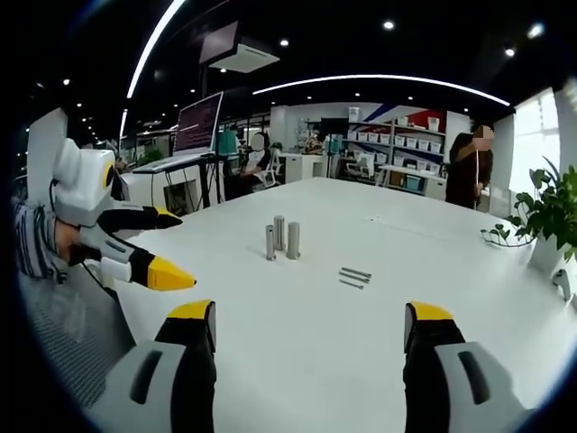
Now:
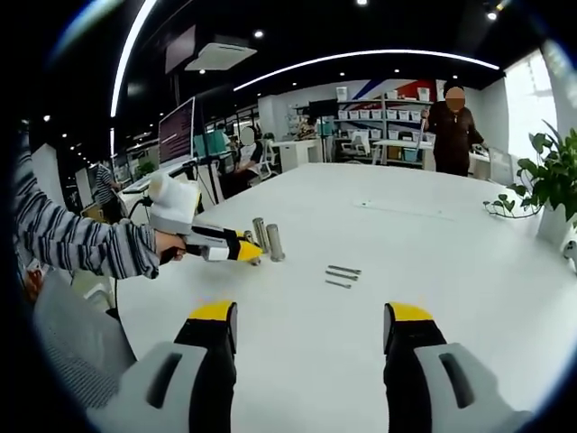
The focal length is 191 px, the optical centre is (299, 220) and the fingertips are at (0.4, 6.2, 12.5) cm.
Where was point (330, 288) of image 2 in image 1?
[343, 287]
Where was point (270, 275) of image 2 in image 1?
[286, 271]
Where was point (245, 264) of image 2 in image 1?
[260, 259]
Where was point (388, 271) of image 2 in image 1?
[395, 278]
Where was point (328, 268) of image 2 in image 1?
[341, 269]
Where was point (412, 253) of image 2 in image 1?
[417, 266]
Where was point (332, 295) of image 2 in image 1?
[345, 294]
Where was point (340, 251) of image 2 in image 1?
[352, 255]
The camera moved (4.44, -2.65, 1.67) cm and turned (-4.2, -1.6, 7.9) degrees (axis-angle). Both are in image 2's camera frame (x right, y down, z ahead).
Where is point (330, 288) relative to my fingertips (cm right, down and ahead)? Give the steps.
Same point in image 1: (343, 287)
Lens distortion: too large to triangulate
Estimated depth: about 25.7 cm
Right of the camera: about 4.3 cm
Down from the camera: about 9.6 cm
From the fingertips = (right, down, depth) - fingertips = (4.3, 9.6, 25.7) - (0.4, 6.2, 12.5) = (3.9, 3.4, 13.2) cm
Is that point where the fingertips would close? no
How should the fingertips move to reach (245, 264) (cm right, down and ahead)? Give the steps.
Same point in image 1: (260, 259)
Lens distortion: too large to triangulate
Estimated depth: about 32.5 cm
Right of the camera: about -9.6 cm
Down from the camera: about 7.9 cm
From the fingertips = (right, down, depth) - fingertips = (-9.6, 7.9, 32.5) - (0.4, 6.2, 12.5) = (-10.0, 1.7, 20.0) cm
Is that point where the fingertips would close? no
